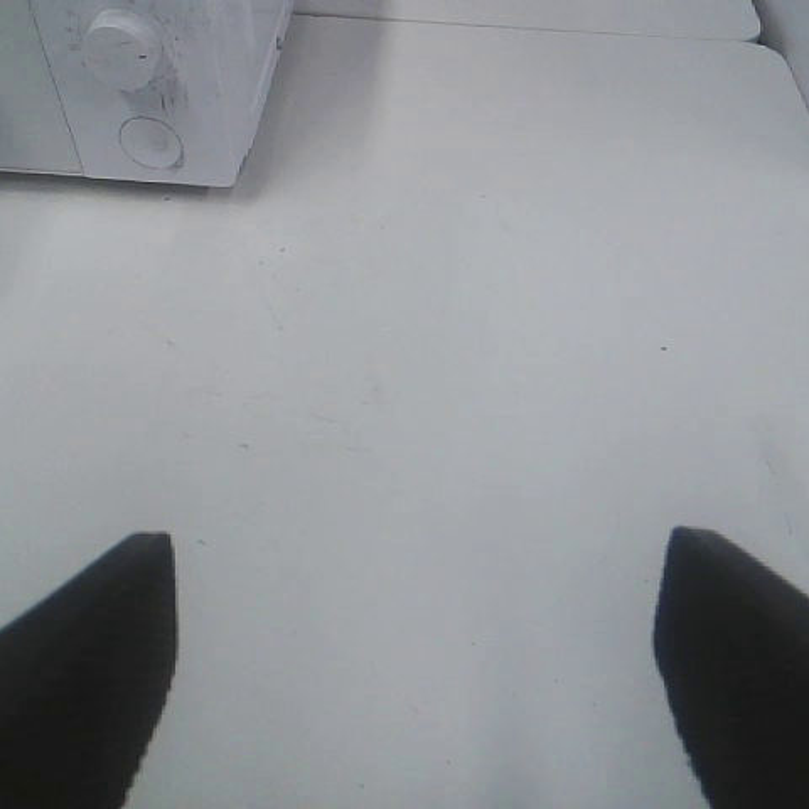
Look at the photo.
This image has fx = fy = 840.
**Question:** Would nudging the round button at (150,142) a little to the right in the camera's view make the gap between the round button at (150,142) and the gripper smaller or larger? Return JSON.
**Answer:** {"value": "smaller"}

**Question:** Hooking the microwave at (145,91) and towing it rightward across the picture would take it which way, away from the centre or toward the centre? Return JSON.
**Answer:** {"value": "toward the centre"}

